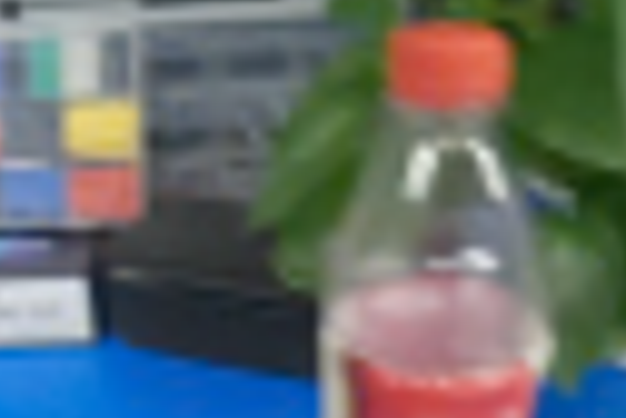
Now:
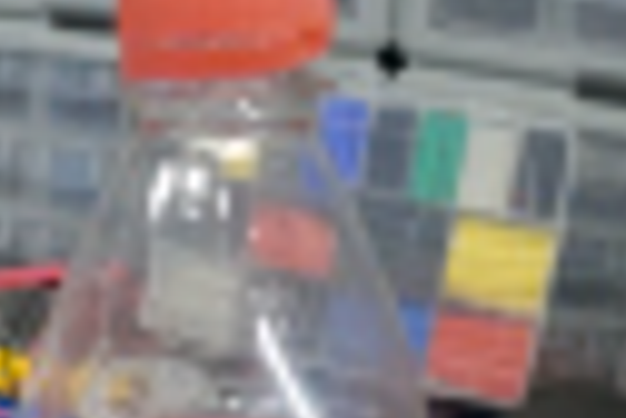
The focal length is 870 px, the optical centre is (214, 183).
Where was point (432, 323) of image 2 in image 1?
[68, 177]
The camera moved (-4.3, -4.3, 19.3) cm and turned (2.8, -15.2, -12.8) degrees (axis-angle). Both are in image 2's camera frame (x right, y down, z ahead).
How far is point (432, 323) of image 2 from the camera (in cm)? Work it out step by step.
Same point in image 1: (68, 177)
Lens distortion: too large to triangulate
Estimated depth ≈ 37.4 cm
